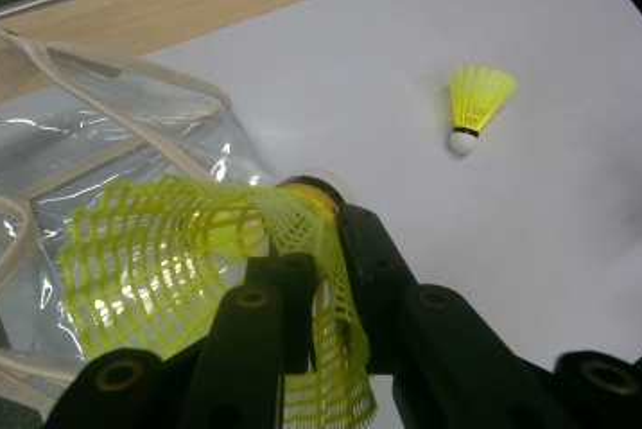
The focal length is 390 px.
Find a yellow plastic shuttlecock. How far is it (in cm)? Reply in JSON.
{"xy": [483, 85], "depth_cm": 37.9}
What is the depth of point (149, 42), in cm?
38.6
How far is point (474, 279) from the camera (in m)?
0.381
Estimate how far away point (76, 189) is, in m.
0.336
